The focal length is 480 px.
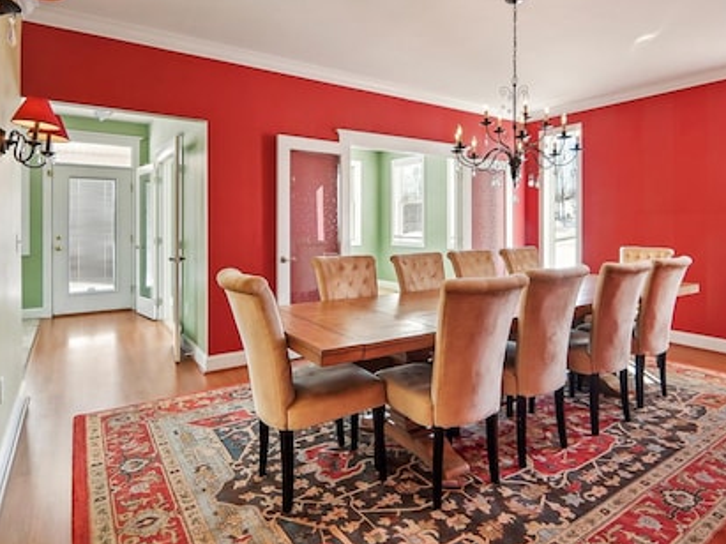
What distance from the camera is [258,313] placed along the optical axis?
6.89ft

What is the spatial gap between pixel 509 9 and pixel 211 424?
3.29 meters

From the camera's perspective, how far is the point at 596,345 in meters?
2.71

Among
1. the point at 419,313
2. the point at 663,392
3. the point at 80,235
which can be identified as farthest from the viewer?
the point at 80,235

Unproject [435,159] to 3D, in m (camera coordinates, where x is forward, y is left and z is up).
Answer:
(6.54, -1.03, 1.57)

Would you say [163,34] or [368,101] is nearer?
[163,34]

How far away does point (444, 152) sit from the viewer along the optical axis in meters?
5.34

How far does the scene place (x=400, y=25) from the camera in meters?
3.39

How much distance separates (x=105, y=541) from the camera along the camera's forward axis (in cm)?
212

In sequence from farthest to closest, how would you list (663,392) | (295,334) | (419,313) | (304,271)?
(304,271) → (663,392) → (419,313) → (295,334)

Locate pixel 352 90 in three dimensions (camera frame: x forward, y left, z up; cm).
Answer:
(474, 9, 182)

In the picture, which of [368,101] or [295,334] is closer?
[295,334]

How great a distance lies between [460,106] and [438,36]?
6.81 ft

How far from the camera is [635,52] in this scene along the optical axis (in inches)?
143

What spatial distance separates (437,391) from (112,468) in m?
1.73

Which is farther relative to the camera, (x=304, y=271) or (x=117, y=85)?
(x=304, y=271)

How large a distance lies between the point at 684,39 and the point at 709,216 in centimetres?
174

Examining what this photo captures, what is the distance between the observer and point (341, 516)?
2.16 m

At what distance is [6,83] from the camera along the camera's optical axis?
298cm

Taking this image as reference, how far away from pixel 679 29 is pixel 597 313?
7.57 ft

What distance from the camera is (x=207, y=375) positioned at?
13.8 feet

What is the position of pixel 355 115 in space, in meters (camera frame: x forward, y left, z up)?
(4.78, 0.05, 1.58)

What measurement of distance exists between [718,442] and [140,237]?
7.01 m
